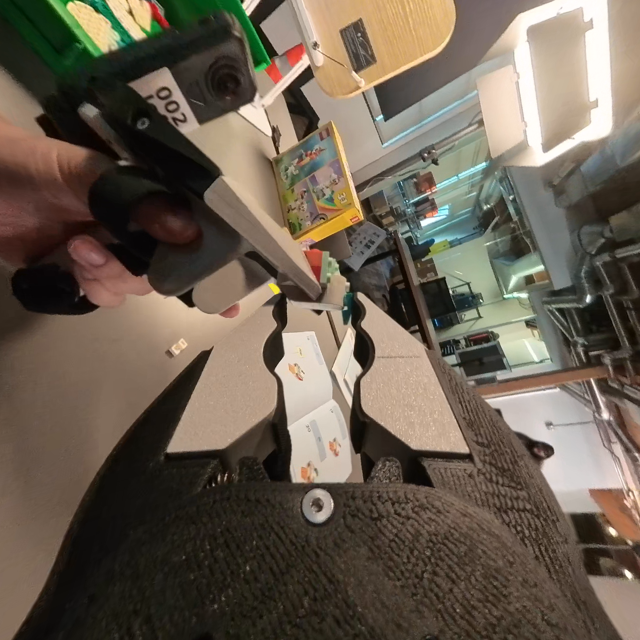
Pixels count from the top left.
1. How far do you reckon point (416, 111) is from point (540, 296) in inches?
Somewhere around 154.5 inches.
2. Which of point (416, 111) or point (222, 402) is the shorter distance from the camera?
Point (222, 402) is nearer the lens.
3. how far away is point (127, 177) from the camera in this shot
Use inches.
I'd estimate 4.4 inches.
4. distance camera point (540, 296)
Use inches.
It's 196.5 inches away.
